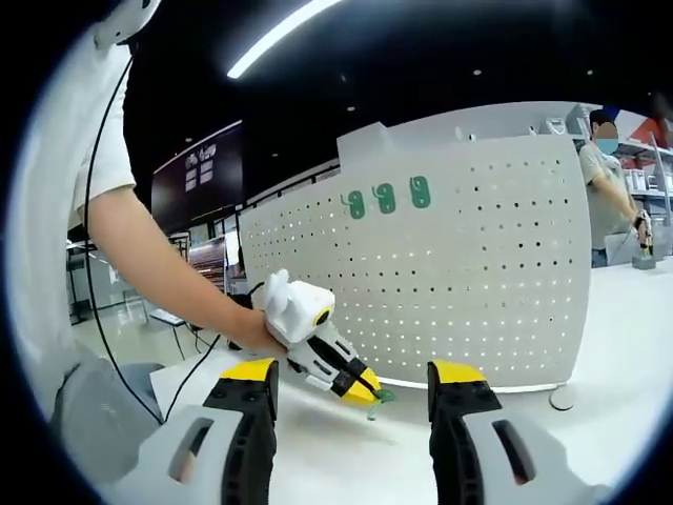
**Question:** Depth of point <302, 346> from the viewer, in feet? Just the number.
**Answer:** 0.8

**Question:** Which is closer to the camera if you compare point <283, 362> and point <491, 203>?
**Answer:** point <491, 203>

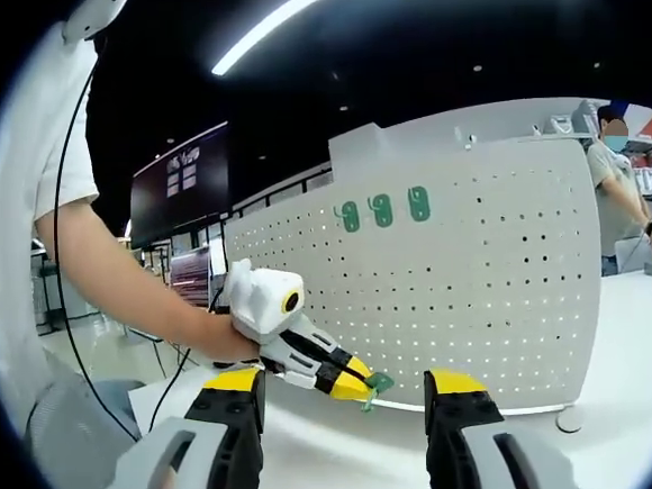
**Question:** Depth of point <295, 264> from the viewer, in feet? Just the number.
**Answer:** 1.4

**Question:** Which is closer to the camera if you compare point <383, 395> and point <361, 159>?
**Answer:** point <383, 395>

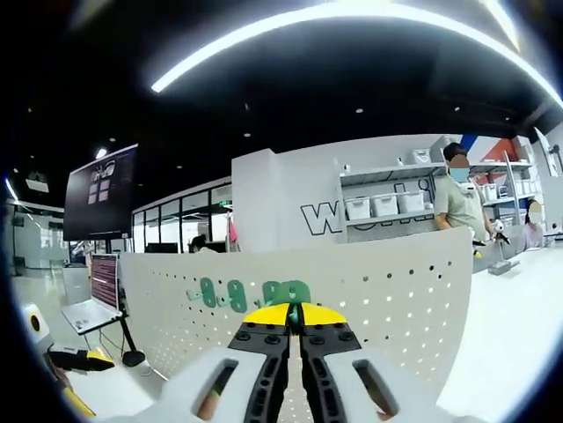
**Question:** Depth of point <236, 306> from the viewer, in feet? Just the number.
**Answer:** 0.7

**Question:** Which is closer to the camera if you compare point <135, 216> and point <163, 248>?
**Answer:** point <163, 248>

